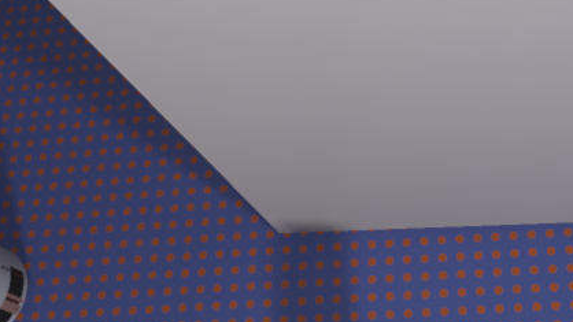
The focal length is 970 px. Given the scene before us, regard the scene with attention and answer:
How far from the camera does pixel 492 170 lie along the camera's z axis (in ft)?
1.992

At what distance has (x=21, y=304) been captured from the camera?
0.795 m

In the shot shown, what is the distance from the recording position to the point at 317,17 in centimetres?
43.5

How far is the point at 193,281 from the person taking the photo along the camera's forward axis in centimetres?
77.1

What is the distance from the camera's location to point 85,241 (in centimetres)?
80.9
